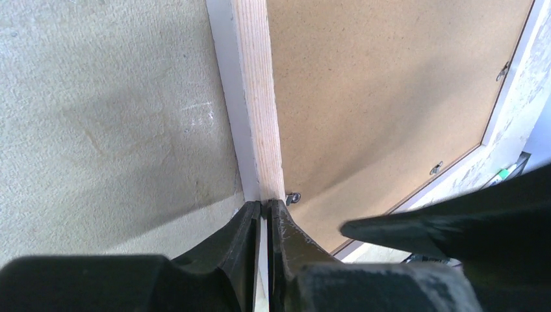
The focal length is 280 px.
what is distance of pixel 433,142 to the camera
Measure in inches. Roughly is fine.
11 in
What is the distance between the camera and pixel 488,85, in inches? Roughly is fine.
11 in
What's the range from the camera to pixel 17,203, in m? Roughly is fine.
0.10 m
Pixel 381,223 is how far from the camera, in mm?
152 mm
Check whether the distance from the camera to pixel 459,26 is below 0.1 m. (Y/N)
N
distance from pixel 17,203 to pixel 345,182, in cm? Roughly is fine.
18 cm
